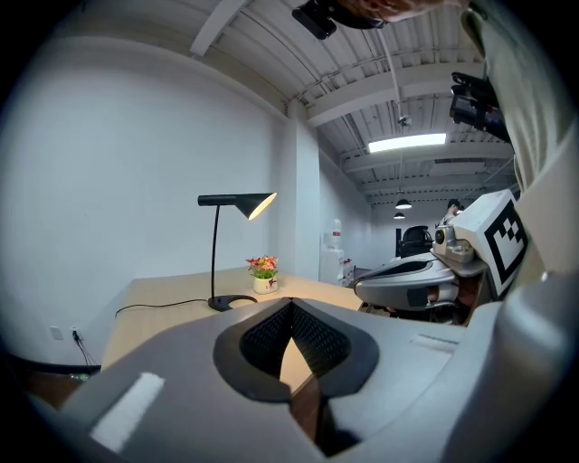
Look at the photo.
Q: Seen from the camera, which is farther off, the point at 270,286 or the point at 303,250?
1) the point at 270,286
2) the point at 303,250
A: 2) the point at 303,250
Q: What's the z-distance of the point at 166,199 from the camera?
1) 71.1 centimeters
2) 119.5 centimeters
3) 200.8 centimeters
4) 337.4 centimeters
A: 1) 71.1 centimeters
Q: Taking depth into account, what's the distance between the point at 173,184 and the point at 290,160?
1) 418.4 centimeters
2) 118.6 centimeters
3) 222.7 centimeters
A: 2) 118.6 centimeters
